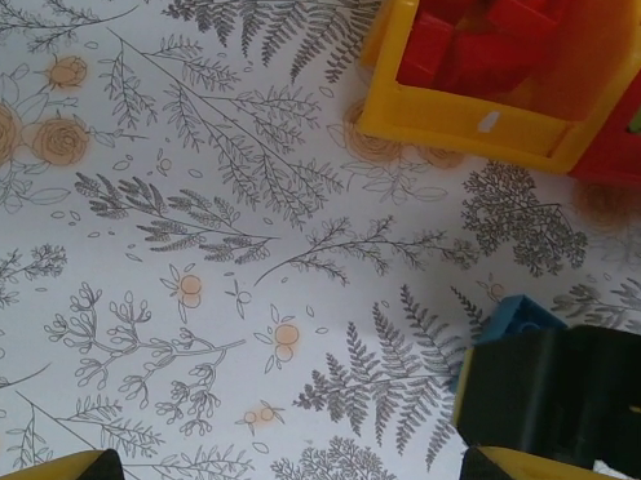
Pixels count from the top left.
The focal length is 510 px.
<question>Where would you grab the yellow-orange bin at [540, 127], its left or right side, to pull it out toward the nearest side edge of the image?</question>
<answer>Right.</answer>
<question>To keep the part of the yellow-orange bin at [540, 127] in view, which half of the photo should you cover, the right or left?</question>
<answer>Left.</answer>
